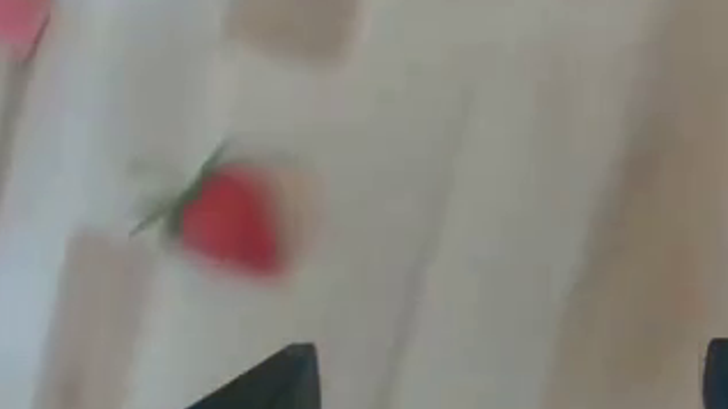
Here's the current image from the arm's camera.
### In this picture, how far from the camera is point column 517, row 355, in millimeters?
Approx. 212 millimeters.

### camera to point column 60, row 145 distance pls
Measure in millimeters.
Approx. 283 millimeters.

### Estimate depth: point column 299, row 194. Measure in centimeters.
Approx. 24.3 centimeters.

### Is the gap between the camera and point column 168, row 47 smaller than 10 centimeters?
No.

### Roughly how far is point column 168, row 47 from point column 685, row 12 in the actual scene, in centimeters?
Approx. 16.8 centimeters.

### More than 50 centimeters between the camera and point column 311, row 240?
No.

